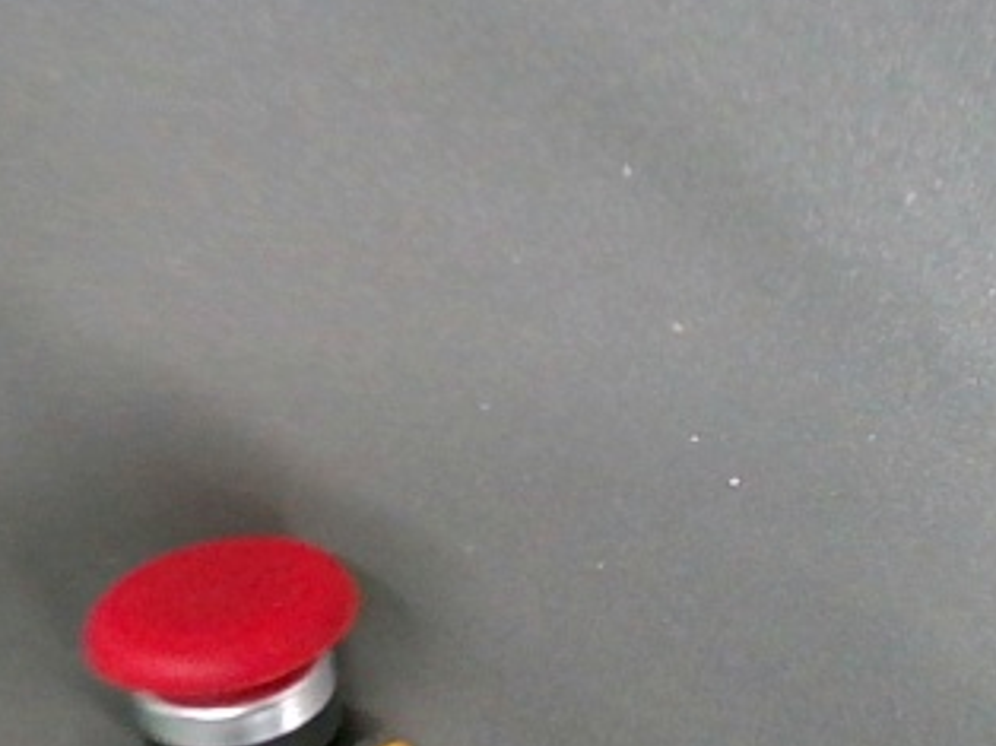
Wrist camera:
Prompt: Width of the red button please.
Response: About 3.9cm.

